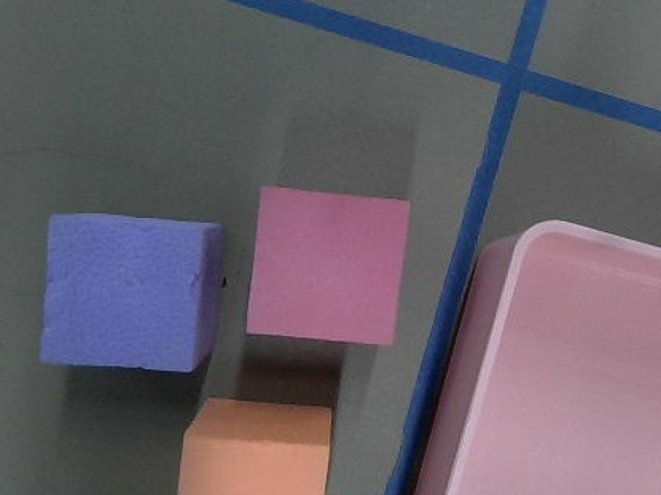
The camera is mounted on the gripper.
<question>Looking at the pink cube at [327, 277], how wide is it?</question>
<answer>Close to 5.9 centimeters.</answer>
